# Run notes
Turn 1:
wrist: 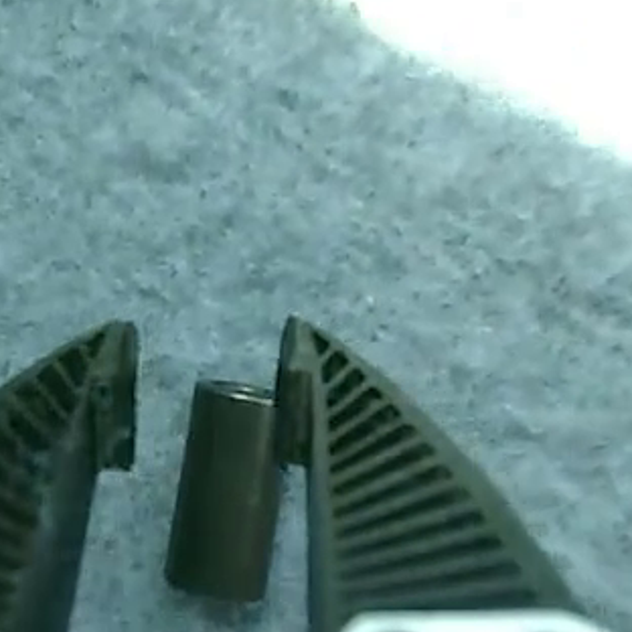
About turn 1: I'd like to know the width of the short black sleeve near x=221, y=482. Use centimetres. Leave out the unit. 1.7
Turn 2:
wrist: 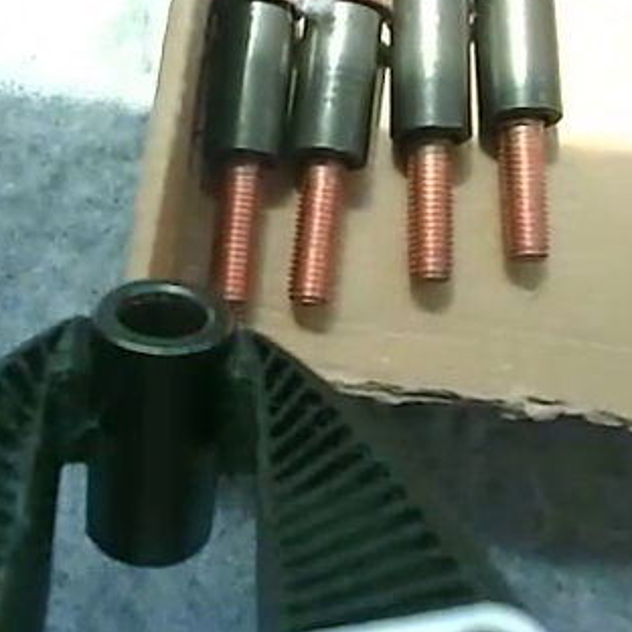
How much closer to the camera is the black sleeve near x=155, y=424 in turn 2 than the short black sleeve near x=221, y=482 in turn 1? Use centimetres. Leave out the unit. 4.0
